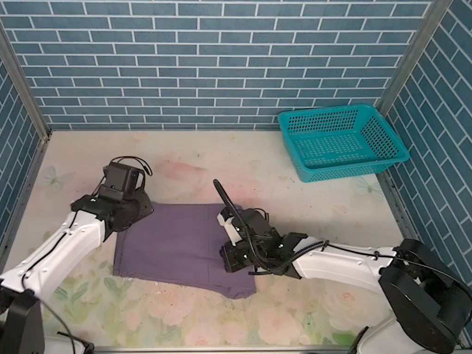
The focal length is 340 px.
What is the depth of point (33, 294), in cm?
43.2
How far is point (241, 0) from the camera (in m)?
0.907
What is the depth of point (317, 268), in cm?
59.4
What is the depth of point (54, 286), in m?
0.493
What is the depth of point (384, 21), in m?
0.956
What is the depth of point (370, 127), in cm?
117.6
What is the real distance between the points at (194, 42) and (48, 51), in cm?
43.7
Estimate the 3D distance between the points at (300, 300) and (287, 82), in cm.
65.7
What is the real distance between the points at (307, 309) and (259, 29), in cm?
75.9
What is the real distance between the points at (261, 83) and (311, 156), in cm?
30.4
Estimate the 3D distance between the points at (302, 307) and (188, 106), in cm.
70.9
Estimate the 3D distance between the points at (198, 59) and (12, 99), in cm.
59.5
